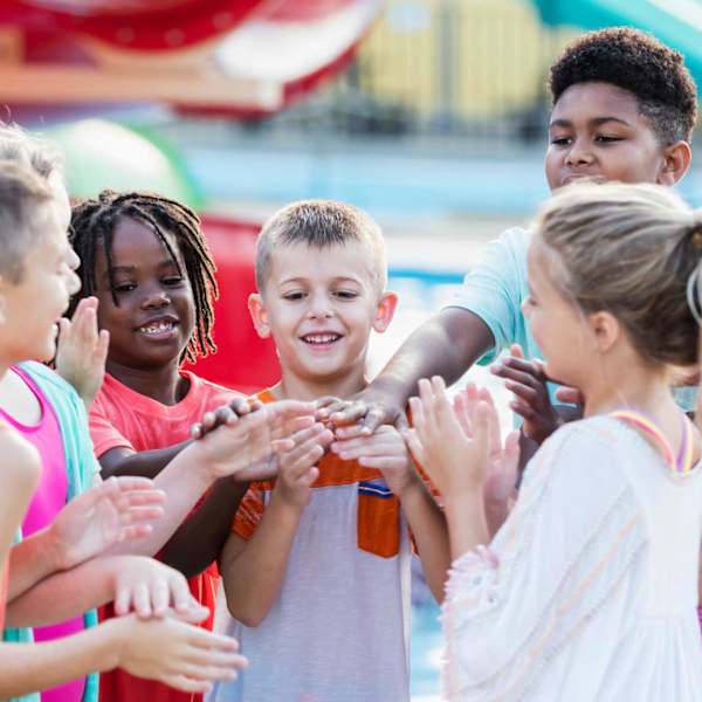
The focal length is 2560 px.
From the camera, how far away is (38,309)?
336cm

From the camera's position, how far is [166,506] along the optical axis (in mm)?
3812

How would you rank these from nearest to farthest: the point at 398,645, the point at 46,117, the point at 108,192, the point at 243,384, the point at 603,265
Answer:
the point at 603,265, the point at 398,645, the point at 108,192, the point at 243,384, the point at 46,117

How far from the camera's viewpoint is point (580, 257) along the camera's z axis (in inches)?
134

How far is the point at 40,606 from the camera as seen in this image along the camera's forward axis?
11.4 ft

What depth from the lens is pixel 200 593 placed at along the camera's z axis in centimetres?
444

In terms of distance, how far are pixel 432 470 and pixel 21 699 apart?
2.16 feet

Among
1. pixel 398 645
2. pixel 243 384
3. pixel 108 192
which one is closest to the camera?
pixel 398 645

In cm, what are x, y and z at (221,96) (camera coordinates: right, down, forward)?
(-77, -152, 1525)

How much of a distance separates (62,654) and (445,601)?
0.59 meters

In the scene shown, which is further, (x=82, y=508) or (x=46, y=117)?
(x=46, y=117)

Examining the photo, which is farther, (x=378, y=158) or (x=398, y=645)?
(x=378, y=158)

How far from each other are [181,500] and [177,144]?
85.4ft

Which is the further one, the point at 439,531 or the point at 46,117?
the point at 46,117

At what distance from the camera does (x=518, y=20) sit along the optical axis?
107 feet

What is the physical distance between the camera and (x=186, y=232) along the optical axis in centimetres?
483

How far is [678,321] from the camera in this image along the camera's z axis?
11.2ft

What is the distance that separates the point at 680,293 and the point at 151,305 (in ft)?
4.51

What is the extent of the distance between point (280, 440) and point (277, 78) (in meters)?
13.0

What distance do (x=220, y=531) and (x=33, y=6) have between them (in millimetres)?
8569

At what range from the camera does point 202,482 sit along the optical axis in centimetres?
378

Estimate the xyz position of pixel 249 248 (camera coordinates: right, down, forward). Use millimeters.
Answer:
(-372, -377, 9401)

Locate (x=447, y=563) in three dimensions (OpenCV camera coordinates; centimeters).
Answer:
(15, 32, 389)
